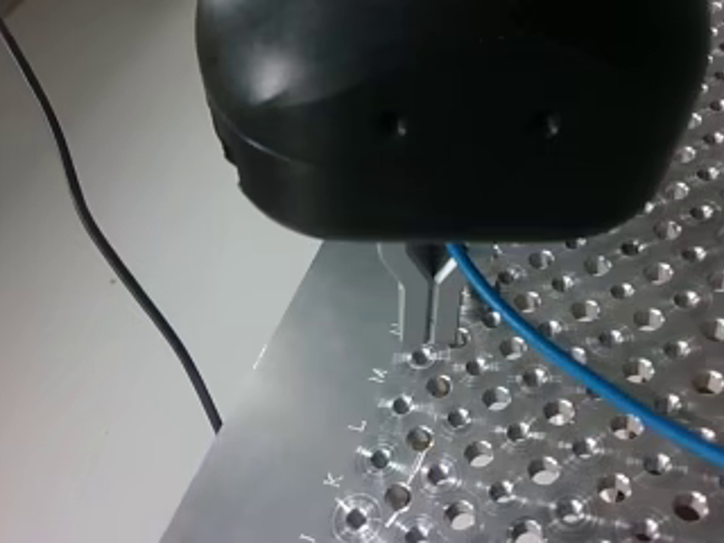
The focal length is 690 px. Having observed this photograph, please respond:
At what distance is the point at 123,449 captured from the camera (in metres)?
1.124

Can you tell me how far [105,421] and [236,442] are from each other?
1025 millimetres

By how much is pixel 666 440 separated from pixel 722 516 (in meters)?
0.025

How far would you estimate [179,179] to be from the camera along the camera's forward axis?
155.5cm

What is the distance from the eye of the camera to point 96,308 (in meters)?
1.348

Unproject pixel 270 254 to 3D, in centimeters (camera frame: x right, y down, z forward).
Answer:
(-17.7, -3.3, 133.0)

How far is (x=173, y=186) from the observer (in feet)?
5.067

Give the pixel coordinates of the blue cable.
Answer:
[600,385]

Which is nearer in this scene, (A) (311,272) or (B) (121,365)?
(A) (311,272)

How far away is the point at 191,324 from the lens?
1262 millimetres

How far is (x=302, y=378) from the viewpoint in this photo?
24.9 centimetres

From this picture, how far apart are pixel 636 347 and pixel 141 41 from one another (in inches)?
81.38

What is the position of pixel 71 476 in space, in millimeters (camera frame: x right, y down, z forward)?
(-469, 331, 1117)

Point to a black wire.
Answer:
[116, 261]

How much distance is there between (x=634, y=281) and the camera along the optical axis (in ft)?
0.773

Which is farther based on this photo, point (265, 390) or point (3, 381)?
point (3, 381)

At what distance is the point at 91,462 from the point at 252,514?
1016mm

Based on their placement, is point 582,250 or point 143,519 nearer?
point 582,250

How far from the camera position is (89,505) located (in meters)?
1.075
